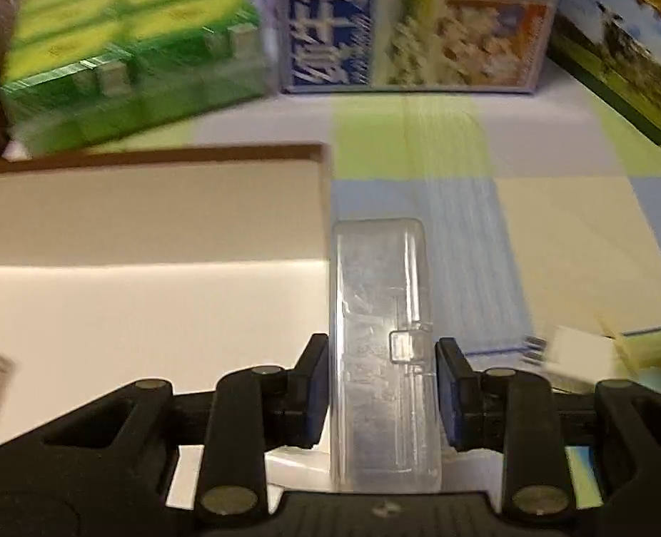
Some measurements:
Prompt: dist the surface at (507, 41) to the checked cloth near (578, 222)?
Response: Approximately 21 cm.

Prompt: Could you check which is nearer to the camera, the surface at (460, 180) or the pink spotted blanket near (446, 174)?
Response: I'd need a view that shows the pink spotted blanket, and this one doesn't.

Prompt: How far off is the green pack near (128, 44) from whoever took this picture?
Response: It's about 44 cm away.

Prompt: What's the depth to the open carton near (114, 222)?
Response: It's about 37 cm away.

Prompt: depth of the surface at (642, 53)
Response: Approximately 46 cm.

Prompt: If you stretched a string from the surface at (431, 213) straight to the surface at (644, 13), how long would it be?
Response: Looks like 32 cm.

